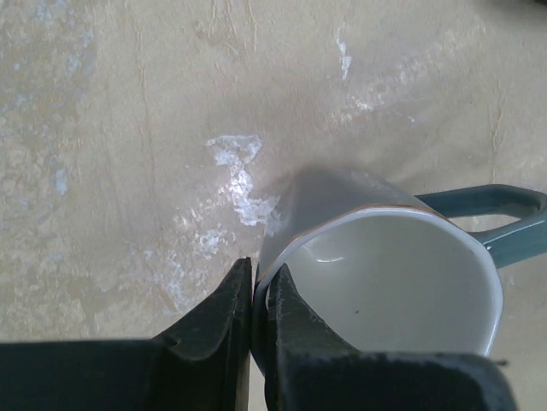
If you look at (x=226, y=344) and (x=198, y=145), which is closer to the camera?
(x=226, y=344)

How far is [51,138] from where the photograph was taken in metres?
0.227

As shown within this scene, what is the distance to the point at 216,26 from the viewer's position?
0.679ft

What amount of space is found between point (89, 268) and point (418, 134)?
0.226 metres

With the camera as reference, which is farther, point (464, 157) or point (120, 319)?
point (120, 319)

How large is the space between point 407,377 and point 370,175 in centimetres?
19.4

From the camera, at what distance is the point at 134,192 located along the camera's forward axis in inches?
9.12

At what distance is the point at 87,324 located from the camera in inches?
10.06

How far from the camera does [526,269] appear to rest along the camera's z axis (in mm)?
228

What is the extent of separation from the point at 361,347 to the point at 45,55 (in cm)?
23.4

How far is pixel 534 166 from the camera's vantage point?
8.41 inches

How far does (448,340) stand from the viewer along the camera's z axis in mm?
132

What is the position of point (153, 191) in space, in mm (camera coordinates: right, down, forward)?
(-75, -9, 231)

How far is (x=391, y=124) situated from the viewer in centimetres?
21.3

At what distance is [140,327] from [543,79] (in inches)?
11.57

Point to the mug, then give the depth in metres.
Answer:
(376,282), 0.179 metres

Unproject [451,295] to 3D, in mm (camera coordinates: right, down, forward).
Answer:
(66, 33, 133)

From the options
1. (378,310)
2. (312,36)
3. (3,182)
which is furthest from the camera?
(3,182)
